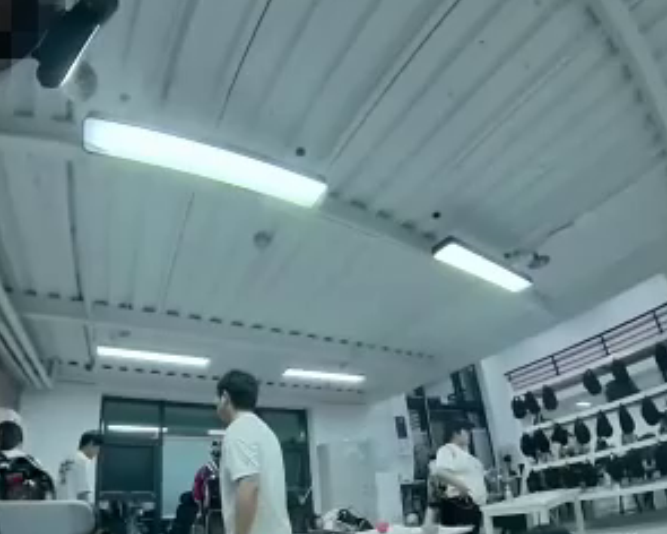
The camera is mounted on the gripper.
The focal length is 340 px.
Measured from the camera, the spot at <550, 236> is 2.760 m away.
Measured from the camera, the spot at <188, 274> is 2.919 m away.
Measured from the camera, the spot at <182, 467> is 4.026 m away.
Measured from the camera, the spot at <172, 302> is 3.180 m away.
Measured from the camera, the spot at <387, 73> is 1.832 m away.
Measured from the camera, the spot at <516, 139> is 2.220 m away.
